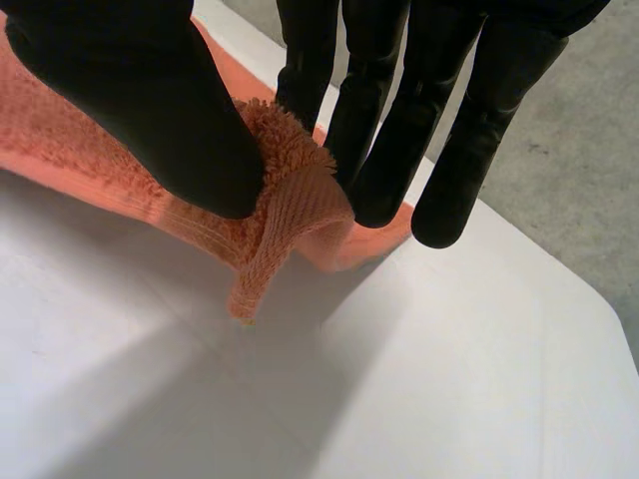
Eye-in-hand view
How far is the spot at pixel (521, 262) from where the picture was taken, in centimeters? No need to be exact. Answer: Estimated at 49cm.
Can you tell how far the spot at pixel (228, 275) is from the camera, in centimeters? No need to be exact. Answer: Close to 21cm.
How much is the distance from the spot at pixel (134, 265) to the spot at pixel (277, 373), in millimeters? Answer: My estimate is 87mm.
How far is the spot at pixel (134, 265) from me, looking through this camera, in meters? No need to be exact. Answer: 0.19m from the camera.
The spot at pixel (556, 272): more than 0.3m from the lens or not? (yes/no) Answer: Yes.
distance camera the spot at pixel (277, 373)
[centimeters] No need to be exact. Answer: Maybe 19cm.
